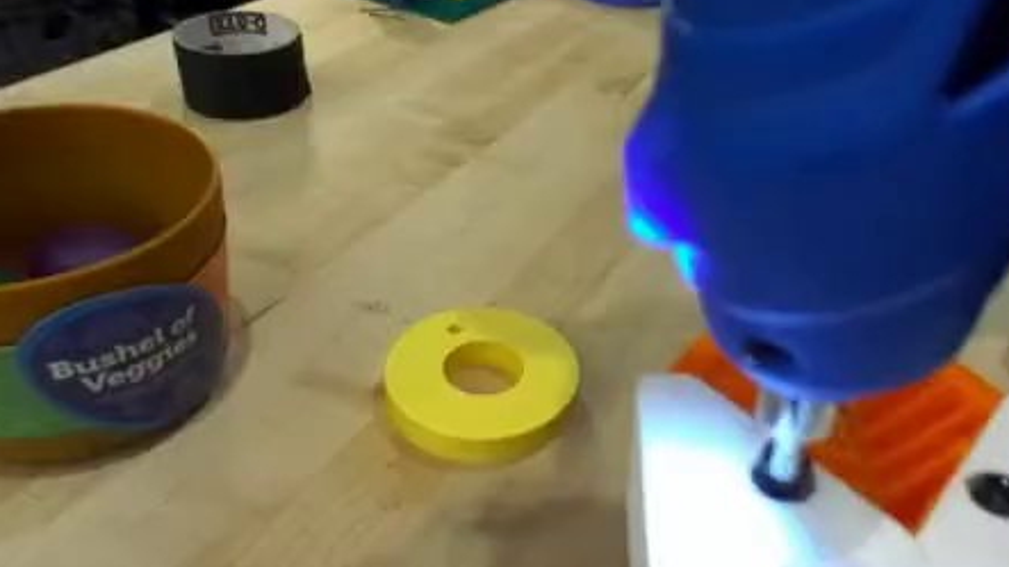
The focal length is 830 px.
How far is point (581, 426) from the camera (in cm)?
38.3
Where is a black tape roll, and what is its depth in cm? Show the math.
Pixel: (238, 46)
Edge pixels: (181, 74), (302, 54)
Span in the image = √((302 - 181)² + (74 - 54)²) = 123 px
True span ≈ 8.2 cm
Depth = focal length × true span / span in the image = 830 × 8.2 / 123 = 55.3 cm
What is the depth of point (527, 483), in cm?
35.3
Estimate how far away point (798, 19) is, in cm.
9.2
